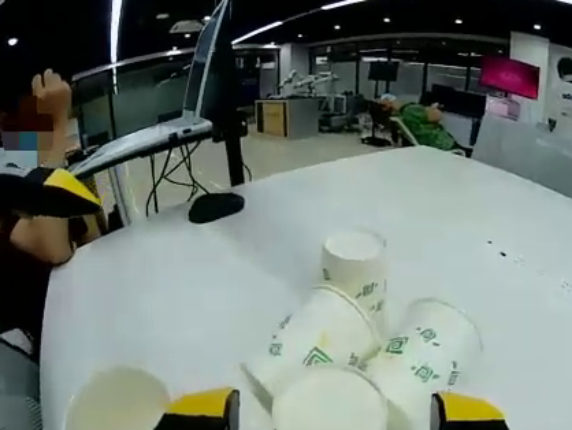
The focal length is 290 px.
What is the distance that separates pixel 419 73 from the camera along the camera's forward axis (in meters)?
4.277

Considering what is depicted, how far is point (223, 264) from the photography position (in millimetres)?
369

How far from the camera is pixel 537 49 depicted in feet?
8.334

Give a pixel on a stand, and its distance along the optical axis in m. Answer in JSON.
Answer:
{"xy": [234, 158], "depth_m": 0.679}

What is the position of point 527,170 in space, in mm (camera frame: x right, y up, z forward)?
(785, 184, 707)

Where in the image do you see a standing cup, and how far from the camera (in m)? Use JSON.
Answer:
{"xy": [356, 266], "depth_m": 0.213}

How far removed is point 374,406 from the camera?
107 mm

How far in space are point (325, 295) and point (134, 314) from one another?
0.232 metres

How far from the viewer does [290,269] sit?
1.151ft

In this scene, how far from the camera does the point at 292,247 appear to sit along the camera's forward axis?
397mm

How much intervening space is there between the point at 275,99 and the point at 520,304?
498.5 cm

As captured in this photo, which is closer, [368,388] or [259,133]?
[368,388]

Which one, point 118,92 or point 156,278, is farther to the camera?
point 118,92

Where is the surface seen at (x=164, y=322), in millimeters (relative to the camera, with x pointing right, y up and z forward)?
(-135, -110, 278)

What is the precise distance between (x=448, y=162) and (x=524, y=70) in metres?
2.182

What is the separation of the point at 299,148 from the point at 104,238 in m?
3.761

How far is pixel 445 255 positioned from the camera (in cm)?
35.3

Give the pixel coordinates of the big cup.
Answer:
(112,416)

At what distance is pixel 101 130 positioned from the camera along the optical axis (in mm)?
4948

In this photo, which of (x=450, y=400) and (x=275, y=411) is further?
(x=275, y=411)
